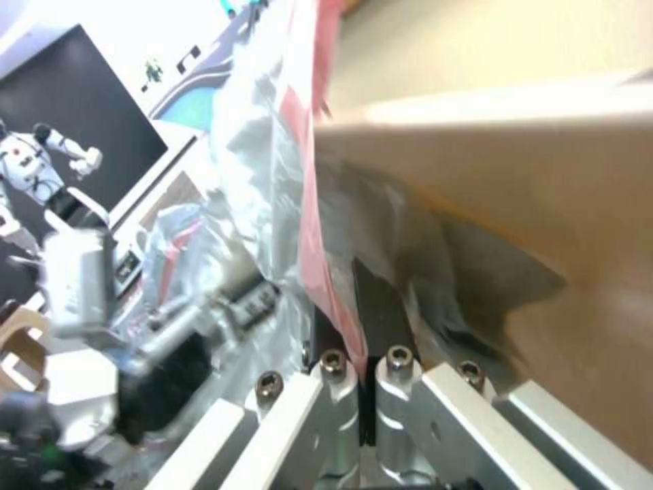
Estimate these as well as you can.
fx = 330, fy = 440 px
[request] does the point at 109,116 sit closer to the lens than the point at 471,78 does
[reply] nope
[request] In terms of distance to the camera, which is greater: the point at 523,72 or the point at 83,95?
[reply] The point at 83,95 is the farther one.
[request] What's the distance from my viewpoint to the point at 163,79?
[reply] Depth: 4.4 meters.
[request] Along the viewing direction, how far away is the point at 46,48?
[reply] Roughly 3.9 meters.
